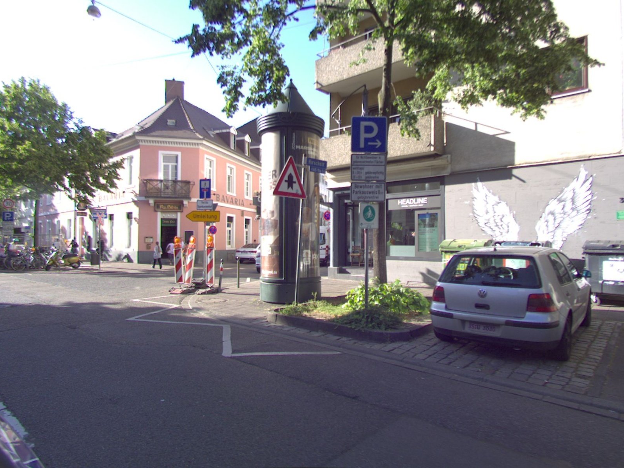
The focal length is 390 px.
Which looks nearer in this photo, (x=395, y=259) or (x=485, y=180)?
(x=485, y=180)

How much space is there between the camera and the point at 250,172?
34554mm

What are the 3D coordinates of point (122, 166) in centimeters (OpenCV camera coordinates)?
(-1236, -428, 2522)

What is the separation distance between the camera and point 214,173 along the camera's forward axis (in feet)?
94.5

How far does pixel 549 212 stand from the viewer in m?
10.2

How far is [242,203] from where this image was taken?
33015 millimetres

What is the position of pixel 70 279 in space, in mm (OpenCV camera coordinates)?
(-10522, 1922, 16835)

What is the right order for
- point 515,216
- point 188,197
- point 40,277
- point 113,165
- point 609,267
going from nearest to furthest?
point 609,267 → point 515,216 → point 40,277 → point 188,197 → point 113,165

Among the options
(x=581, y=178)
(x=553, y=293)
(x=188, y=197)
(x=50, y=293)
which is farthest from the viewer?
(x=188, y=197)

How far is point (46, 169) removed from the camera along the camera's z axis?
21892 millimetres

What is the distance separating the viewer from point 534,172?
10.5 m

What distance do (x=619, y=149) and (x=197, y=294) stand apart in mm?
11438

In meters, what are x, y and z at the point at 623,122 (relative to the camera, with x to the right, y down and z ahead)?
(7.39, -2.57, 9.31)

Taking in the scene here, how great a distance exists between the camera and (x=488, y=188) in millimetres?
11222

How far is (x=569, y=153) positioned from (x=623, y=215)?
190cm

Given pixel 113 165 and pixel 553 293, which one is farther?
pixel 113 165

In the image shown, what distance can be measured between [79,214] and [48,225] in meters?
11.1

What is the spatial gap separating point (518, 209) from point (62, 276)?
19.4m

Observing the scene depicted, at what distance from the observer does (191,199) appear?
87.4ft

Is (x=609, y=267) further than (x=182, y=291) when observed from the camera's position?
No

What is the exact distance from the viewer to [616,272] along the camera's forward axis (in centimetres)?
846

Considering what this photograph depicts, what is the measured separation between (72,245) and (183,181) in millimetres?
14958

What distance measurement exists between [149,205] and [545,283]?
82.9 feet
